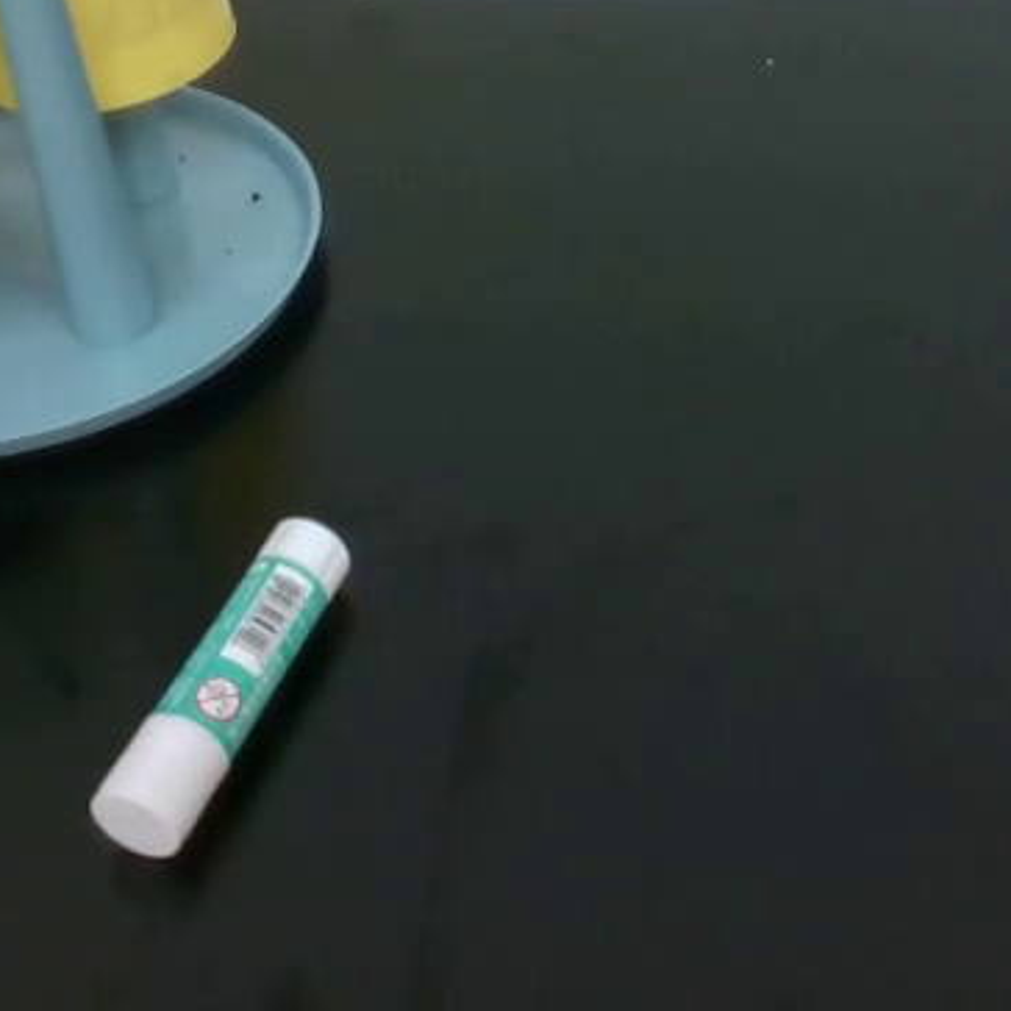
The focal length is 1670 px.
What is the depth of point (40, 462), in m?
0.43
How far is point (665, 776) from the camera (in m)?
0.35
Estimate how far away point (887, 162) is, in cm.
52.9
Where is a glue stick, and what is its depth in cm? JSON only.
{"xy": [148, 804], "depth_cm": 32.7}
